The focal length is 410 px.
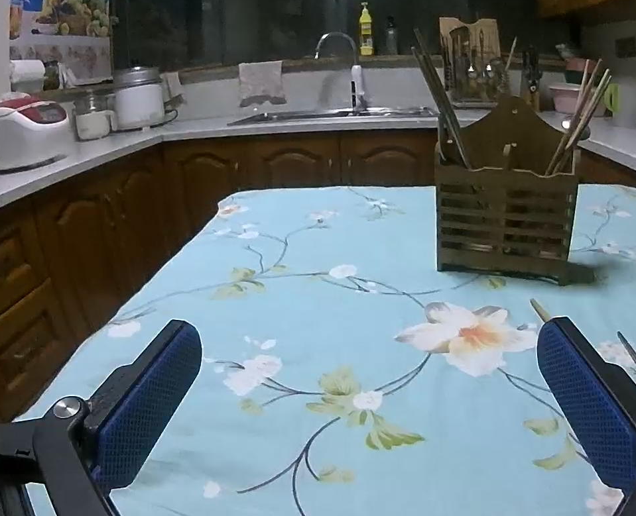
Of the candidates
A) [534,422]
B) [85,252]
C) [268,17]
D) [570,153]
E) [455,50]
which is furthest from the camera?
[268,17]

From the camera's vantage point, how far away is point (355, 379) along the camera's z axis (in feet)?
0.945

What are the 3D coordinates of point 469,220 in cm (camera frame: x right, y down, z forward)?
(15.4, -3.6, 39.6)

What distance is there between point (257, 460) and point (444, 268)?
0.291 m

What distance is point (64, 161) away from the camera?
1.109 metres

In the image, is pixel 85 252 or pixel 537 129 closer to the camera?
pixel 537 129

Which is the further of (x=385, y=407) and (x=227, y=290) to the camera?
(x=227, y=290)

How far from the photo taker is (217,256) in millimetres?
508

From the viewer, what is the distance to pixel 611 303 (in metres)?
0.319

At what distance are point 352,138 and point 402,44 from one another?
801mm

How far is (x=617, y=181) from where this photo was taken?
0.758 metres

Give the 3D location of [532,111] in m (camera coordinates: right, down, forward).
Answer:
(0.228, -0.153, 0.374)

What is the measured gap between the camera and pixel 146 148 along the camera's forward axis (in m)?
1.410

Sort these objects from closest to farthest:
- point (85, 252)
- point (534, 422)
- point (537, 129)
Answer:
point (534, 422) < point (537, 129) < point (85, 252)

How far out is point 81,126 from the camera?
5.136 ft

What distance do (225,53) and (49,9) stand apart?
1026 mm

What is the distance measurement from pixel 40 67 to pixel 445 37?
1804 mm

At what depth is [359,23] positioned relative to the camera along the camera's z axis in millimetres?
1692

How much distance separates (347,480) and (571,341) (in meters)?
0.165

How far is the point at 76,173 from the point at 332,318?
102.2 centimetres

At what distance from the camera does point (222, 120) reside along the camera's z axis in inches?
69.02

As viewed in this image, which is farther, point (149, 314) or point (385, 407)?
point (149, 314)

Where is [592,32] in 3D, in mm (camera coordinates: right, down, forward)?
(1379, -1114, 1491)
